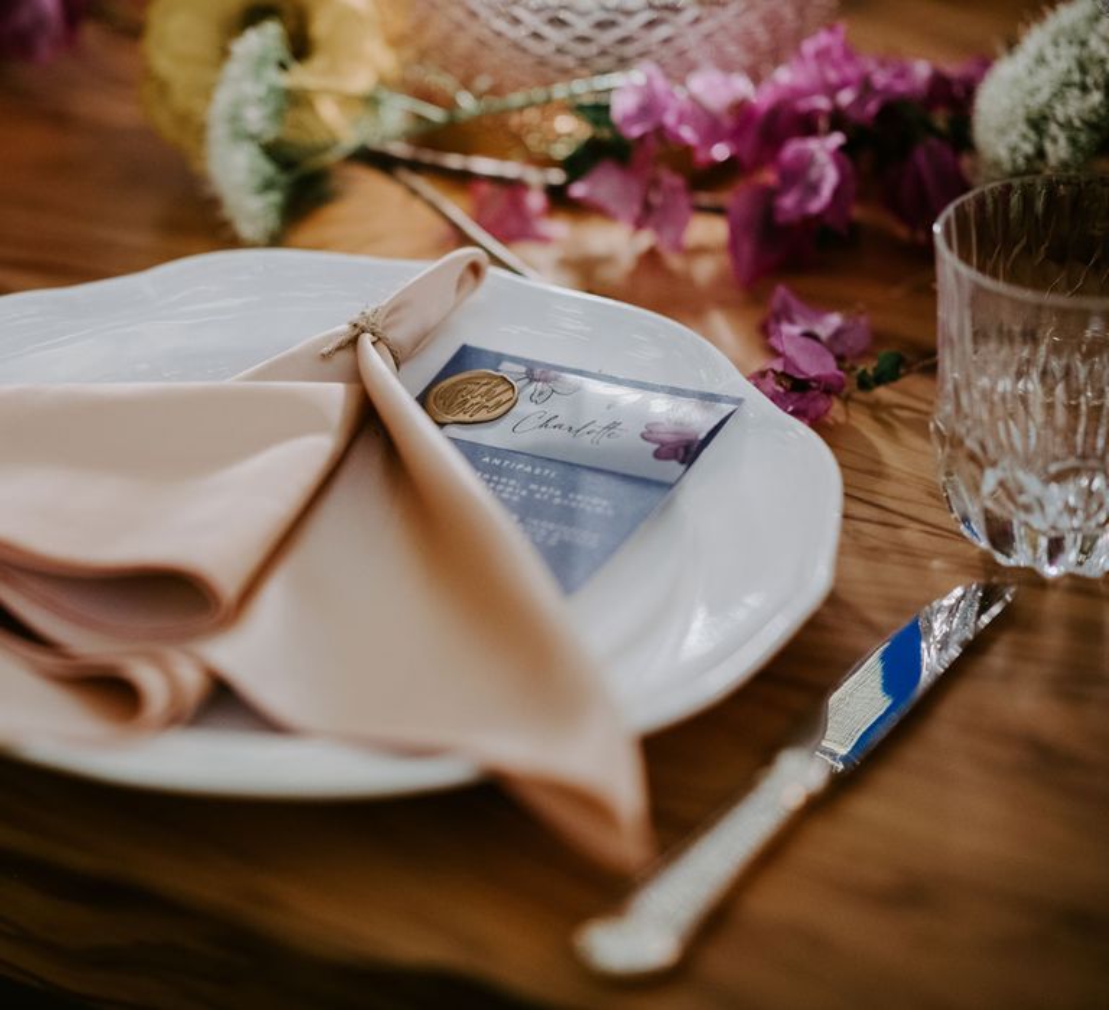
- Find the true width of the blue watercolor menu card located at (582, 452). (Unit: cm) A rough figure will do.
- 8 cm
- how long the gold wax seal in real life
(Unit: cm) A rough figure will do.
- 3 cm
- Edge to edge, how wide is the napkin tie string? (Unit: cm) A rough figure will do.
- 2 cm
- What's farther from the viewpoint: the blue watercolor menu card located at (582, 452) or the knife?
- the blue watercolor menu card
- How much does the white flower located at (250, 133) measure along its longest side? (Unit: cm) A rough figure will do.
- 9 cm
